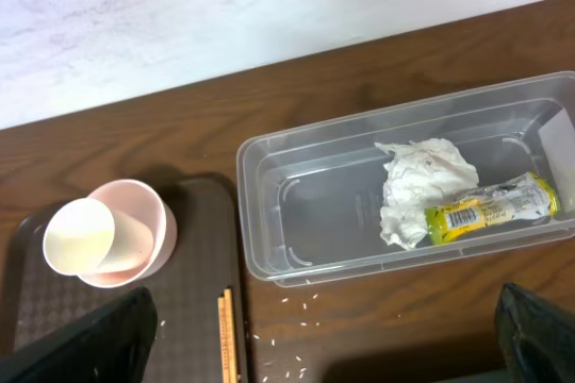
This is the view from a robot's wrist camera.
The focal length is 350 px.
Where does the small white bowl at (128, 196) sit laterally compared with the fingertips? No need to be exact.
Left by 9 inches
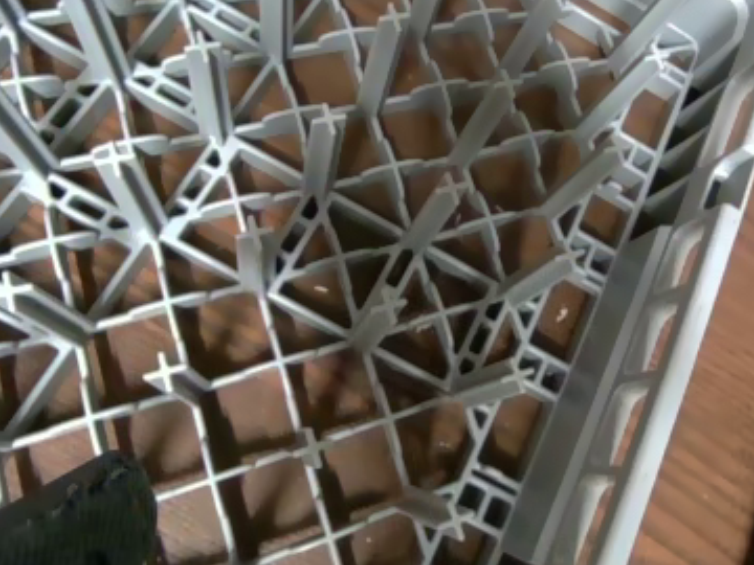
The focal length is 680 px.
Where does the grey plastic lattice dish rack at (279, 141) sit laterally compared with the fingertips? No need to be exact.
Left by 4 inches
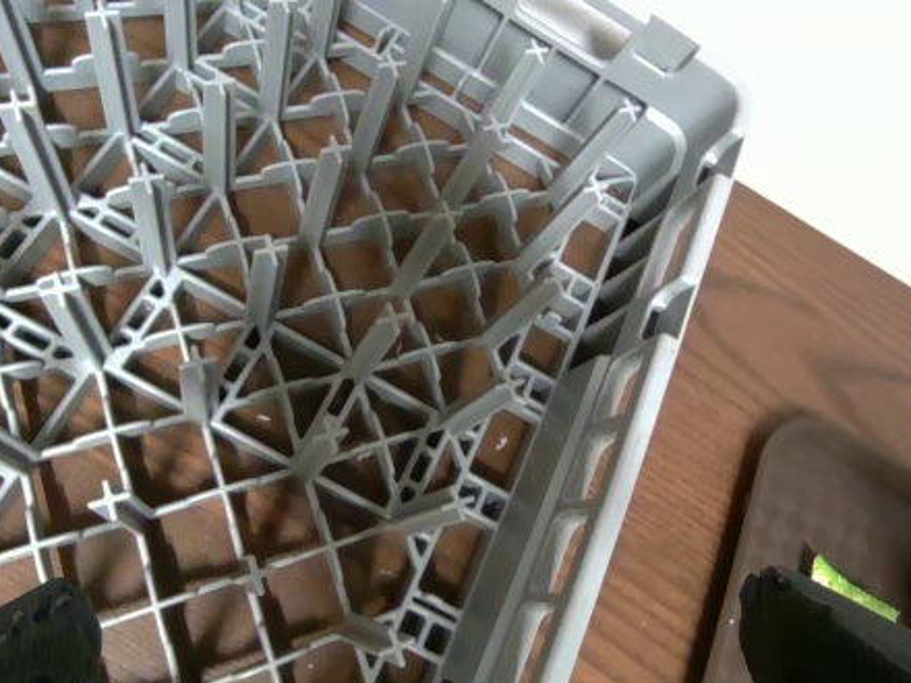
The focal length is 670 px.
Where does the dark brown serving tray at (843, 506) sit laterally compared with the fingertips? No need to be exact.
Right by 10 inches
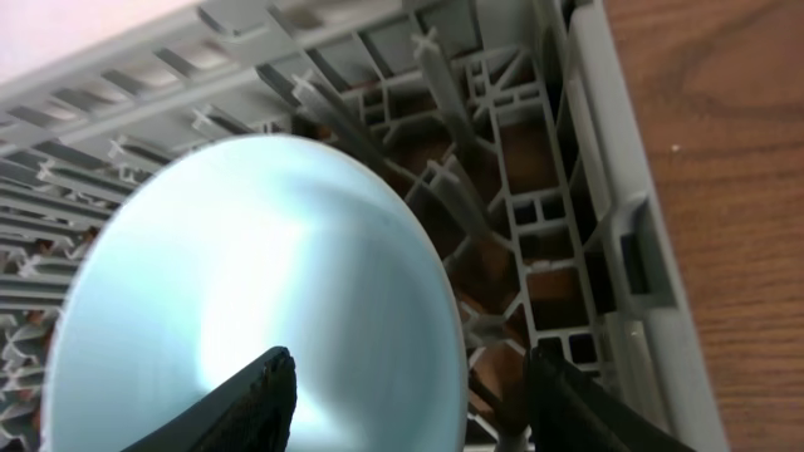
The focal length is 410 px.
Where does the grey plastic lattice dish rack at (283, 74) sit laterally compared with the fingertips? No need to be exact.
Left by 3 inches
